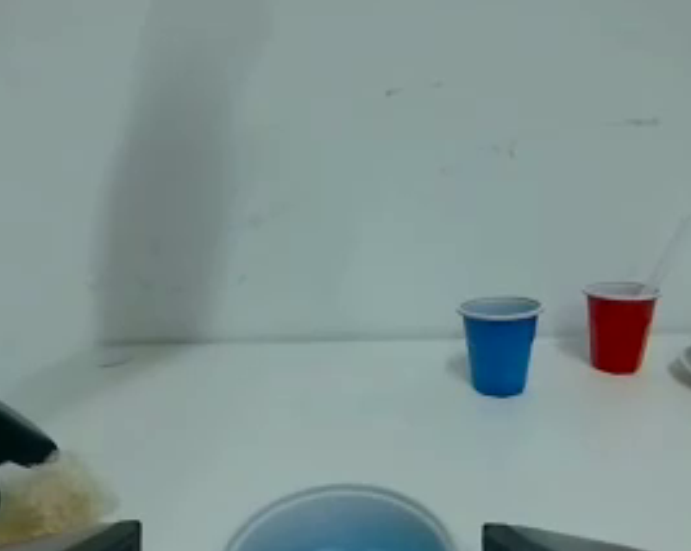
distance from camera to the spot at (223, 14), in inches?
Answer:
It's 20.5 in away.
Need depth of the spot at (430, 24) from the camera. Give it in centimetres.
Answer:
Close to 44.6 cm.
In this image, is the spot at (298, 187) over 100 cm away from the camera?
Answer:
No.
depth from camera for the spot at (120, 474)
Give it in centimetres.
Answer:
Looks like 26.0 cm.
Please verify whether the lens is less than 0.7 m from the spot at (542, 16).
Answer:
Yes.
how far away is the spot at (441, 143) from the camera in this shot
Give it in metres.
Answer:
It's 0.468 m away.
